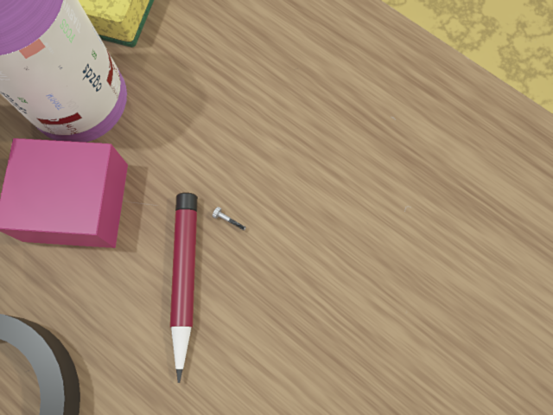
Can you tell if the spot at <33, 41> is closer to the camera than the bolt near <225, 217>?
A. No
B. Yes
Answer: B
Estimate how far from the lens the marker near <183, 276> is.
A. 22.8cm
B. 15.6cm
C. 33.2cm
D. 48.5cm
Answer: C
I need to know which is nearer the camera, the spot at <76, 12> or the spot at <263, 261>.
A. the spot at <263, 261>
B. the spot at <76, 12>
Answer: B
Estimate the true distance between the spot at <107, 2> and the bolt near <225, 217>.
A. 7.8cm
B. 2.0cm
C. 15.4cm
D. 4.0cm
Answer: C
